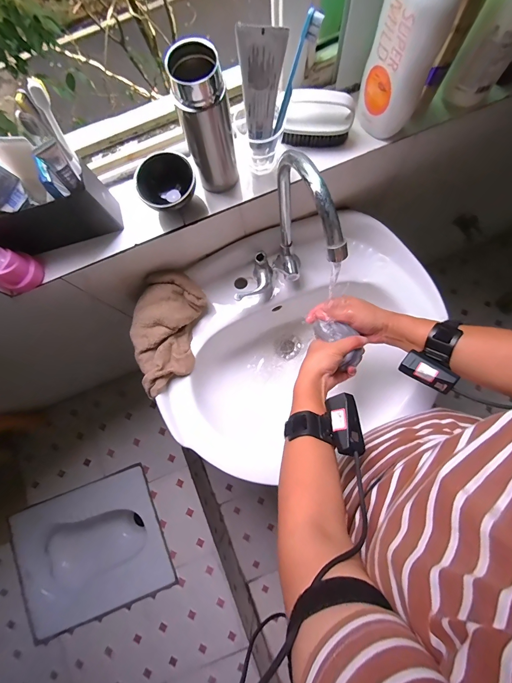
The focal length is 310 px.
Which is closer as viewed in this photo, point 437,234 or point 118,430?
point 118,430

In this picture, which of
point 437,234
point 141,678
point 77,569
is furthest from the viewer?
point 437,234

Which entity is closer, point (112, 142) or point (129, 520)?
point (112, 142)

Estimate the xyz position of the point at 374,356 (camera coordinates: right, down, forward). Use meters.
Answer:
(0.235, 0.030, 0.619)

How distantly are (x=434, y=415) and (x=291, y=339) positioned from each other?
1.175 ft

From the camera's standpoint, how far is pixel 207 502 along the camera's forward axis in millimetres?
1167

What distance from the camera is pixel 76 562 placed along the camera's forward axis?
3.709 feet

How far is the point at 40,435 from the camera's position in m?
1.18

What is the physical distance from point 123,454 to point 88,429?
0.553ft

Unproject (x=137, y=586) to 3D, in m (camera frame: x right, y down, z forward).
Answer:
(-0.410, 0.848, 1.078)

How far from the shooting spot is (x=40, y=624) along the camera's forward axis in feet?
3.45

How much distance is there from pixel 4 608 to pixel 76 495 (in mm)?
423

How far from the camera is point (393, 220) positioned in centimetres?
146.7

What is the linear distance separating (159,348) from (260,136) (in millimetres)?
375

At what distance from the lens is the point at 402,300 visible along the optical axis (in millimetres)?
593

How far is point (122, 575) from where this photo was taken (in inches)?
43.76

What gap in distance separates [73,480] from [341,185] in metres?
1.60

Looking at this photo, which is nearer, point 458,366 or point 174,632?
point 458,366

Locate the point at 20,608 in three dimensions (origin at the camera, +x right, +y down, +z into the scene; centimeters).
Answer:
(-81.0, 91.9, 107.3)

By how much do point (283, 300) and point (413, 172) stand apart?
1.12m

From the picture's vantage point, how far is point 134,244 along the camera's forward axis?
486mm

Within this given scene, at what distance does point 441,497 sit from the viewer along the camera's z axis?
0.773 feet

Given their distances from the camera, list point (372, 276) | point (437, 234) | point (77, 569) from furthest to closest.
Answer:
point (437, 234), point (77, 569), point (372, 276)
